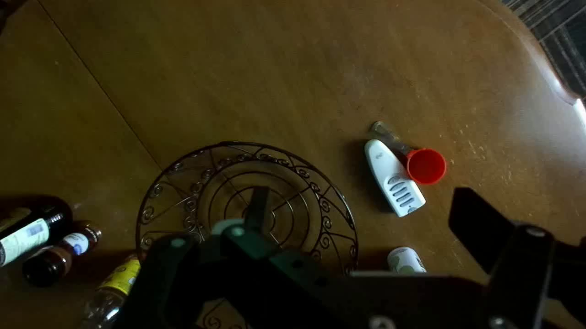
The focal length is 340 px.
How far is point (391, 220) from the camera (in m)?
0.55
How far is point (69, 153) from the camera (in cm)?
54.5
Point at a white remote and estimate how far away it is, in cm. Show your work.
Position in the image: (399, 188)
Endpoints: (370, 140), (413, 211)
Size in the image = sqrt((413 - 370)^2 + (211 - 140)^2) = 83 px
Physical size: about 13.2 cm
Distance = focal length * physical size / size in the image = 340 * 13.2 / 83 = 54.1 cm
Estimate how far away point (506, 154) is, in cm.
51.1
